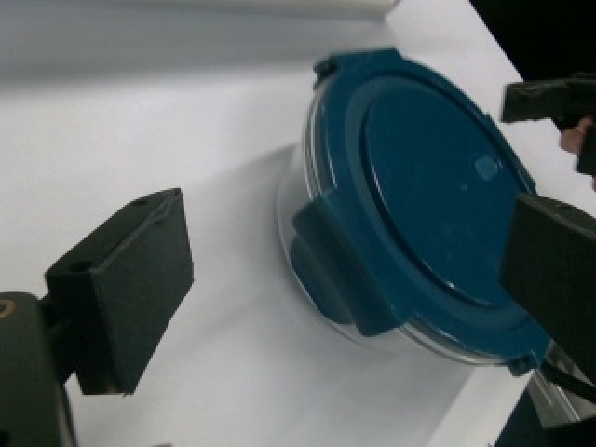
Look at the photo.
Question: Q: distance between the point at x=548, y=276 and the point at x=358, y=27, in metres? Number only.
Answer: 0.298

Question: Q: distance between the point at x=226, y=140 and the point at x=97, y=306, in metres? Number only.
Answer: 0.153

Question: Q: distance between the point at x=557, y=90 and the point at x=243, y=149, in metres? Number only.
Answer: 0.194

